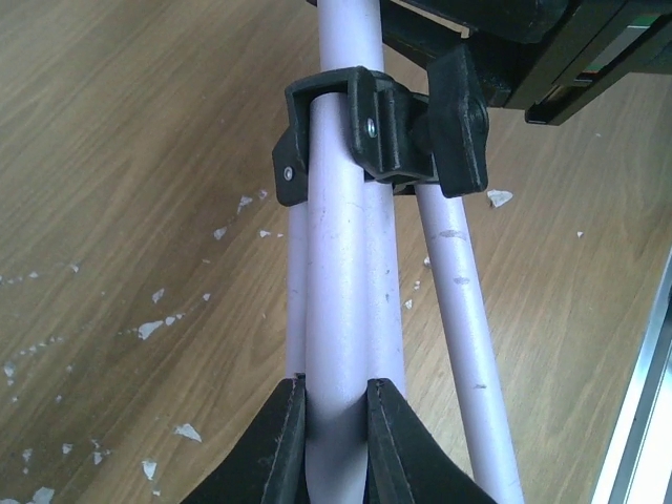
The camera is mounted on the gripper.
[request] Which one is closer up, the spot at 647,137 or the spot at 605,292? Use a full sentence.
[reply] Between the spot at 647,137 and the spot at 605,292, the one closer to the camera is the spot at 605,292.
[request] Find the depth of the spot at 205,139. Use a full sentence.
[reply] The camera is separated from the spot at 205,139 by 0.261 m.
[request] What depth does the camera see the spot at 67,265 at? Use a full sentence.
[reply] In this image, the depth of the spot at 67,265 is roughly 0.229 m.
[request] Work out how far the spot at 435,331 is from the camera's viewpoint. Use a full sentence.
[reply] The distance between the camera and the spot at 435,331 comes out to 0.244 m.
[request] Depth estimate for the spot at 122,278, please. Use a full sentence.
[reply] The spot at 122,278 lies at roughly 0.230 m from the camera.
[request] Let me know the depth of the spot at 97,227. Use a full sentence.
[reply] From the lens, the spot at 97,227 is about 0.237 m away.
